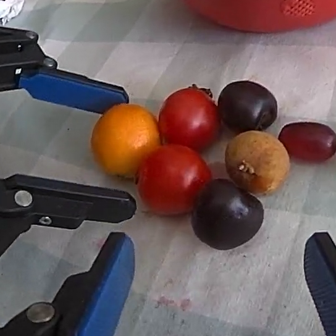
How wide should I open the fingers to get around the dark plum near 228,213?
(A) 1.3 cm
(B) 2.7 cm
(B) 2.7 cm
How far does the camera sit from the crumpled white tissue near 5,7?
(A) 35.7 cm
(B) 19.3 cm
(C) 10.4 cm
(A) 35.7 cm
How far is the dark plum near 228,213 from where the picture was taken?
(A) 4.8 cm
(B) 14.3 cm
(C) 8.3 cm
(B) 14.3 cm
